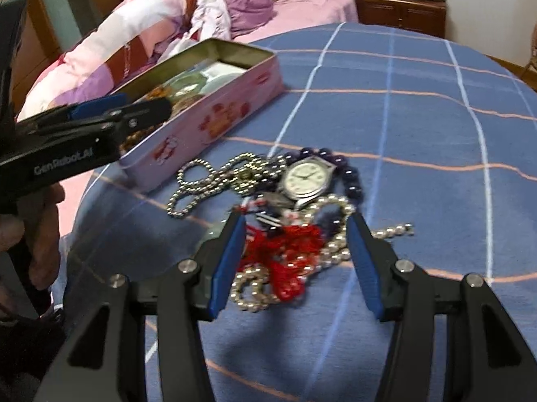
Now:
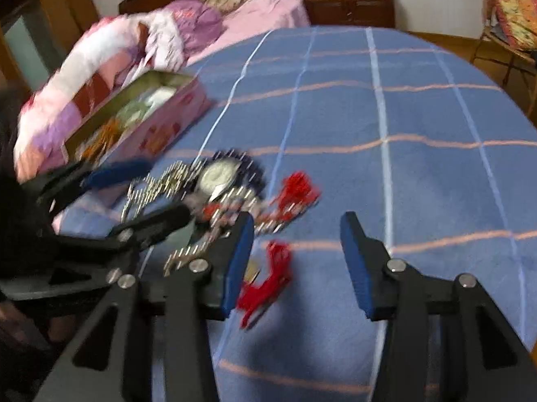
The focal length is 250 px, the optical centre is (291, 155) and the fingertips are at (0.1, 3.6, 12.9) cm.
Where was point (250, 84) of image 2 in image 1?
[329, 76]
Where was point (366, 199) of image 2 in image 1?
[469, 225]
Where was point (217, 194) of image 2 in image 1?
[308, 198]
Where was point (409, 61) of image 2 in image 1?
[492, 85]
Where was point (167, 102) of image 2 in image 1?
[239, 78]
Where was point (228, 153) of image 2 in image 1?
[320, 152]
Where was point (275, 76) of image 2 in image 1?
[358, 71]
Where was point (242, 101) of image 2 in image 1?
[322, 93]
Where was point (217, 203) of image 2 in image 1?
[307, 209]
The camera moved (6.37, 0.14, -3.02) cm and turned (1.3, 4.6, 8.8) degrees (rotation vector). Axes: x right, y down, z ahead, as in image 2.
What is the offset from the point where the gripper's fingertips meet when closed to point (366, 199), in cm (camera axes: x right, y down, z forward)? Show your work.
In image 1: (469, 225)
Lens distortion: too large to triangulate
Estimated depth ≈ 17.2 cm
Right of the camera ≈ 5.4 cm
Down from the camera ≈ 3.2 cm
From the fingertips = (right, down, depth) - fingertips = (5.4, 3.2, 17.2) - (0.1, 3.6, 12.9) = (5.3, -0.4, 4.3) cm
Between the fingers? no
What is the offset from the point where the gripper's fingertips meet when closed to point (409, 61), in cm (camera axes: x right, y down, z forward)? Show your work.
In image 1: (492, 85)
Lens distortion: too large to triangulate
Estimated depth ≈ 27.8 cm
Right of the camera ≈ 15.1 cm
Down from the camera ≈ -12.0 cm
From the fingertips = (right, down, depth) - fingertips = (15.1, -12.0, 27.8) - (0.1, 3.6, 12.9) = (15.0, -15.6, 14.9) cm
Between the fingers? no
